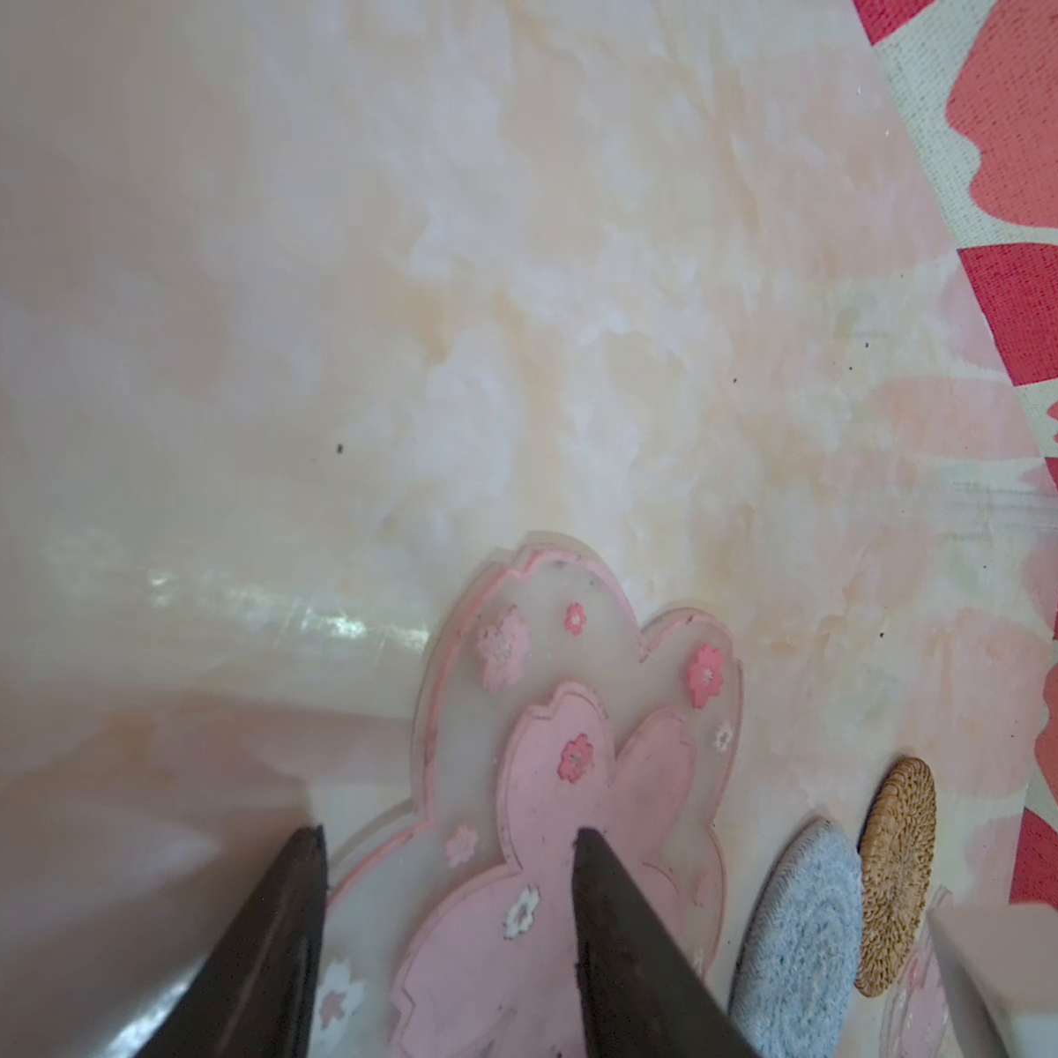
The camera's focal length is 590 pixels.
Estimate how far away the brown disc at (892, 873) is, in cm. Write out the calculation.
Actual size ≈ 11.0 cm
Endpoints: (875, 995), (909, 757)
Apparent size = √((909 - 875)² + (995 - 757)²) = 240 px
Depth = focal length · actual size / apparent size = 590 · 11.0 / 240 = 27.0 cm
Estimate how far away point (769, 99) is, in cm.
16.5
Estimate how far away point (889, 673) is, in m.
0.272
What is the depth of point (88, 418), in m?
0.074
